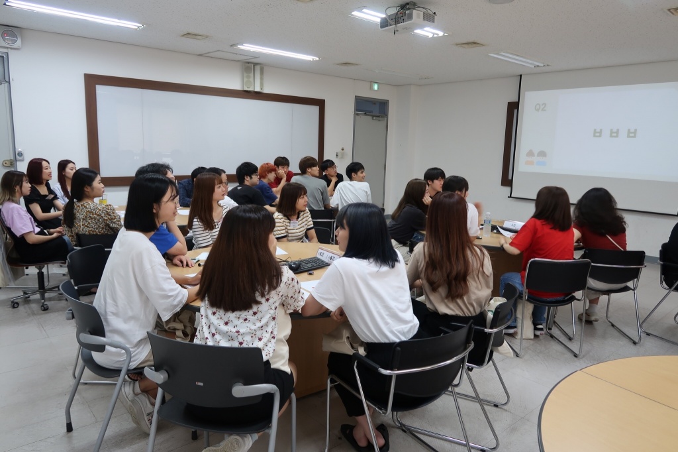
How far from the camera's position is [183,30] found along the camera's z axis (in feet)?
17.2

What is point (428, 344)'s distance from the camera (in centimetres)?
174

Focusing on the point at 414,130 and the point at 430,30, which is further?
the point at 414,130

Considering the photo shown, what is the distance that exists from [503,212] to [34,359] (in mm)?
7490

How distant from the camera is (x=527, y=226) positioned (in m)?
3.50

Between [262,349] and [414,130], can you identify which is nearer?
[262,349]

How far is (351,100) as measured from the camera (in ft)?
28.9

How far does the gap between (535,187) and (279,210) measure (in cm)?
569

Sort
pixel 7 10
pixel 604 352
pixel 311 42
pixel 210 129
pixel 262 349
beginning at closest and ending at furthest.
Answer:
pixel 262 349 → pixel 604 352 → pixel 7 10 → pixel 311 42 → pixel 210 129

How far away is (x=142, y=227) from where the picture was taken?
2096 millimetres

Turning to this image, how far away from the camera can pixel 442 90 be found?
8992 mm

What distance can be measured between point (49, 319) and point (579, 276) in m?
4.37

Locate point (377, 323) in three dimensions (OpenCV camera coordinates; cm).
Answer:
(17, 43, 196)

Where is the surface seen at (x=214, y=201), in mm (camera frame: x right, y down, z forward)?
(-938, -188, 3344)

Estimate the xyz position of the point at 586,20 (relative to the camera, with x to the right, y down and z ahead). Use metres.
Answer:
(2.46, -2.05, 4.41)

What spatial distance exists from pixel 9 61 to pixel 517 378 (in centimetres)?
638

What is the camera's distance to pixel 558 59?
627cm

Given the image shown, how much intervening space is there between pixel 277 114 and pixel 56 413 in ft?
19.7

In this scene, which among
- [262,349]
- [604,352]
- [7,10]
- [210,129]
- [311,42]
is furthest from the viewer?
[210,129]

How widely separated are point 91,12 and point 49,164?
6.67 feet

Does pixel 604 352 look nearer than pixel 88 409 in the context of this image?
No

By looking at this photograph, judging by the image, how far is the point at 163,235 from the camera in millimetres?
2656

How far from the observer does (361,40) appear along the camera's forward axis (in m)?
5.53
